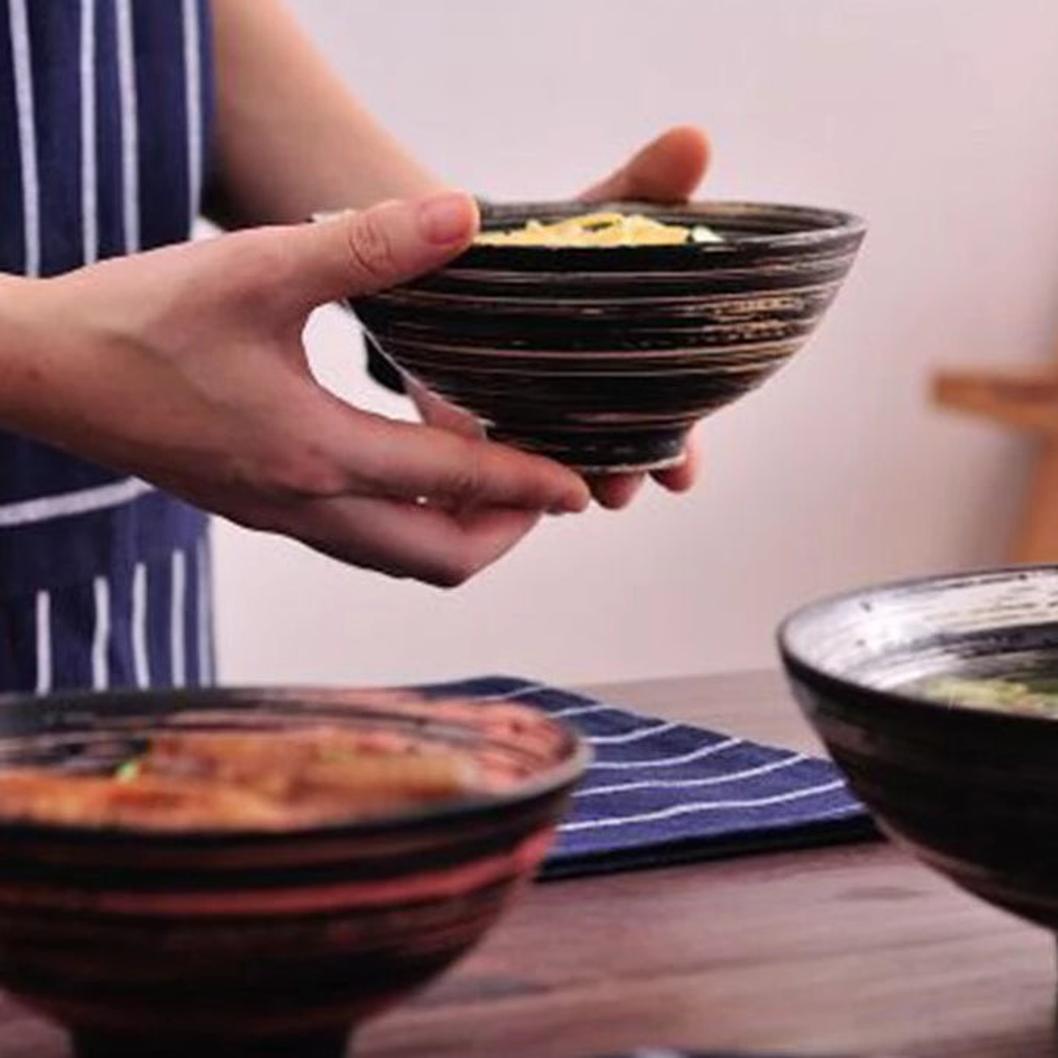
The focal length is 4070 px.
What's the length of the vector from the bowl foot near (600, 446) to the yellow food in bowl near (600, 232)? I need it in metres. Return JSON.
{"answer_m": 0.08}
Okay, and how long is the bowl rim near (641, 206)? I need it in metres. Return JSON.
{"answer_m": 0.18}
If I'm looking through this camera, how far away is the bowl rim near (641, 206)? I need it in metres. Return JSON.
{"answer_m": 1.36}
